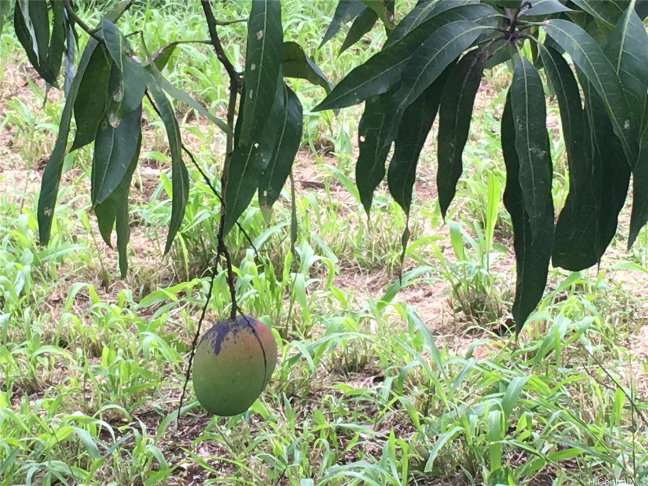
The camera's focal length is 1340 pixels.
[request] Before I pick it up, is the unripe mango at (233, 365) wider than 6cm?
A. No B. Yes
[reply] B
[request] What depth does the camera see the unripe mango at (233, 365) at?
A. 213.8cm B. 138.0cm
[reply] B
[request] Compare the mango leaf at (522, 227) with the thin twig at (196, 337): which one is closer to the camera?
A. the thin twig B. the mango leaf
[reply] B
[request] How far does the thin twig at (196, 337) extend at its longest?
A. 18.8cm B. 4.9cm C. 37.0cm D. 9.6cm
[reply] A
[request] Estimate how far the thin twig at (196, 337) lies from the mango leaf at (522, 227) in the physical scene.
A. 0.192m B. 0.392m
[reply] B
